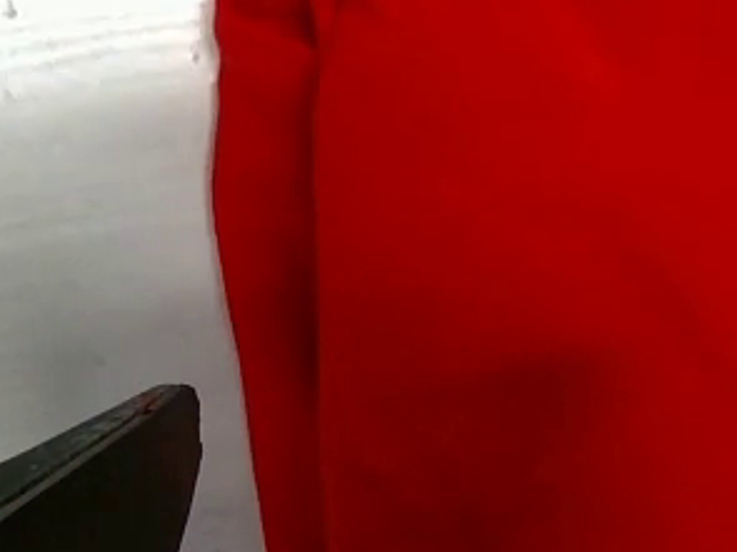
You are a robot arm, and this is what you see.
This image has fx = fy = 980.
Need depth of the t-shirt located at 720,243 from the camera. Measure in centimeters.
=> I'd estimate 21.8 centimeters.
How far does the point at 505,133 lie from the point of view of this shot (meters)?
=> Close to 0.197 meters.
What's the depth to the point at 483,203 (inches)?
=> 7.8 inches from the camera.
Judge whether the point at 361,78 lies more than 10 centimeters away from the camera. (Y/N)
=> Y
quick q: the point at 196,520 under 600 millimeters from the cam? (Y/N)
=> Y
